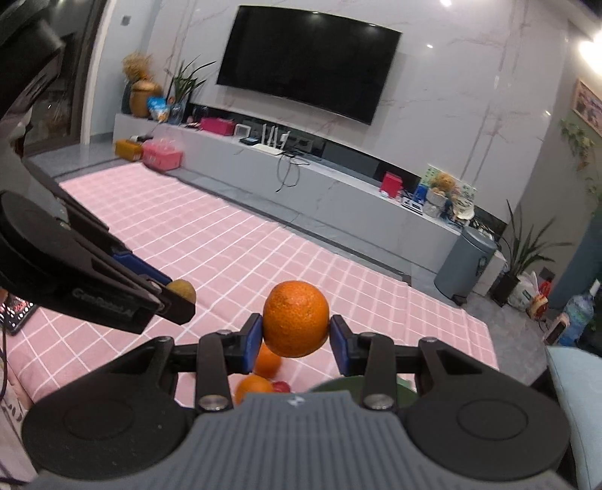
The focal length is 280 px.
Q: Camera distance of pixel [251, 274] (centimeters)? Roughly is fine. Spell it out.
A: Fifty centimetres
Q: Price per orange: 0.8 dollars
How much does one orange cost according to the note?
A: One orange costs 0.8 dollars.
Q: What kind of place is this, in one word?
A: Home
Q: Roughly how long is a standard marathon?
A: A standard marathon is about 42.2 kilometres long.
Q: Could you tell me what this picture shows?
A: A black and blue gripper holds an orange above a table with a pink checked cloth and more fruit, in a living room with a large TV on the wall.
